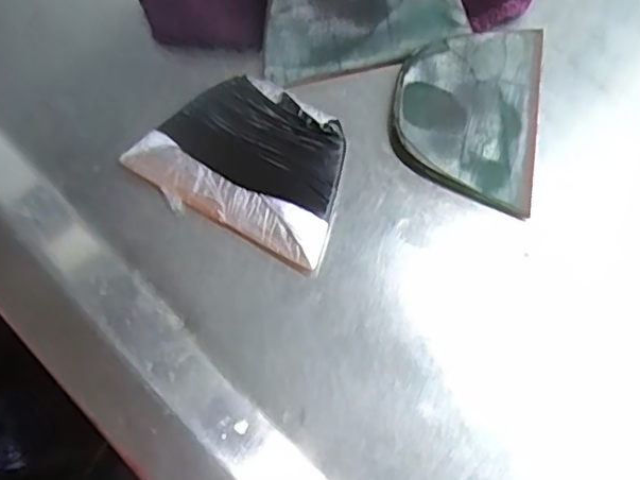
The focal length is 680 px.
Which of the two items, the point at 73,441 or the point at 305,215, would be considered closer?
the point at 305,215

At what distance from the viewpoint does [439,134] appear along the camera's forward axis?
0.268m

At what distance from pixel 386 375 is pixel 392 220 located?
61 millimetres

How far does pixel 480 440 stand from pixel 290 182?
0.120 meters

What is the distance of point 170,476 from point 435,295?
0.376 feet

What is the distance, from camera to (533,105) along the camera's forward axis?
0.276m

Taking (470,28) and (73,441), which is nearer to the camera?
(470,28)

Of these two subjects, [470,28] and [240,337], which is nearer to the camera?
[240,337]

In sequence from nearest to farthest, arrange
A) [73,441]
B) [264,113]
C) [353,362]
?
[353,362] → [264,113] → [73,441]

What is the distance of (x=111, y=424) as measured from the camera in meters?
0.242

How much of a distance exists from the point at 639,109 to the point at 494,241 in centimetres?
9.0

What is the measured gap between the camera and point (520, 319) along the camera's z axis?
256mm

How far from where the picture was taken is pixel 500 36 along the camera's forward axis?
0.285 metres

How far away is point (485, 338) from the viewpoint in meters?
0.253

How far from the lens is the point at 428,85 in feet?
0.903

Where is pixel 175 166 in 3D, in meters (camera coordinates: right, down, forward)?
(-0.057, -0.029, 0.272)

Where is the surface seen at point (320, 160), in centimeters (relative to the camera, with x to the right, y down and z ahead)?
(0.0, -3.2, 27.2)

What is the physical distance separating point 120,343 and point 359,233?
0.098 m

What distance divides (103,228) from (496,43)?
17.8 centimetres

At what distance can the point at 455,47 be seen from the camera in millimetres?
281

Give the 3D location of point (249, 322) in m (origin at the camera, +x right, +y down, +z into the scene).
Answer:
(-0.026, 0.031, 0.255)

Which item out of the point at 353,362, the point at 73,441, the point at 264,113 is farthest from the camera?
the point at 73,441

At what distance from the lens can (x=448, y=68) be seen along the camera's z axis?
0.909 feet
